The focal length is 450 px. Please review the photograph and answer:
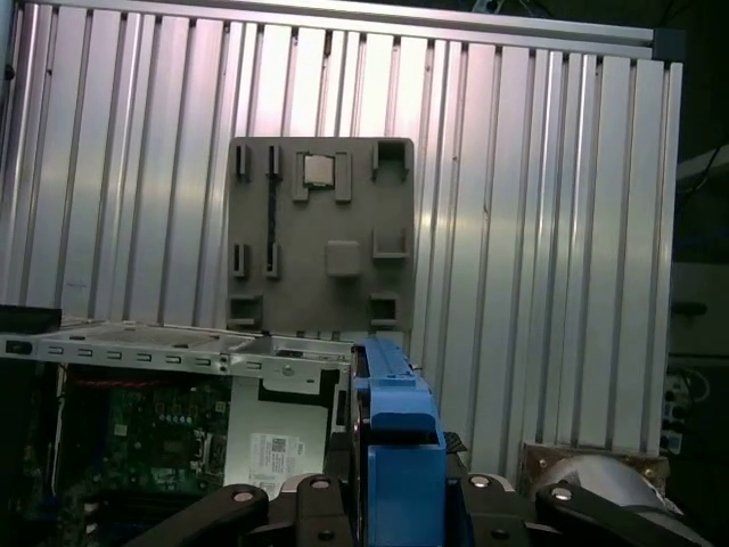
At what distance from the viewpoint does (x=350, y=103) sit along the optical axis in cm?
52.1

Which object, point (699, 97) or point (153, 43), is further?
point (699, 97)

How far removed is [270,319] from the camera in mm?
502

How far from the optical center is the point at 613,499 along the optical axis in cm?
42.7

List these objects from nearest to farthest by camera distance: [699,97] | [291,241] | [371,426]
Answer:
[371,426] < [291,241] < [699,97]

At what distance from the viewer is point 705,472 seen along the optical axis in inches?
51.92

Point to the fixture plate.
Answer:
(324,234)

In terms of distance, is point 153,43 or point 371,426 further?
point 153,43

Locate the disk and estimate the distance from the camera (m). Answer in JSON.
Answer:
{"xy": [393, 410], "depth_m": 0.129}

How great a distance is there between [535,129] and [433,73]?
136 mm

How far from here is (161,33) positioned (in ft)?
1.72

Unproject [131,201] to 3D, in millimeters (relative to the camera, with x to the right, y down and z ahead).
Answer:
(-264, -90, 512)

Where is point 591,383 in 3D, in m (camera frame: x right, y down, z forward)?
(0.260, 0.117, 0.508)

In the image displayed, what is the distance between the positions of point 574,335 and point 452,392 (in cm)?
15.3

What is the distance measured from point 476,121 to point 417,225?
14.0cm

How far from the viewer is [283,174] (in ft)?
1.66

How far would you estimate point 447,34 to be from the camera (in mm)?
525

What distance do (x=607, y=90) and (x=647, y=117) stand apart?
5.6cm

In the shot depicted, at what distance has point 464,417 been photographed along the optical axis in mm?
506
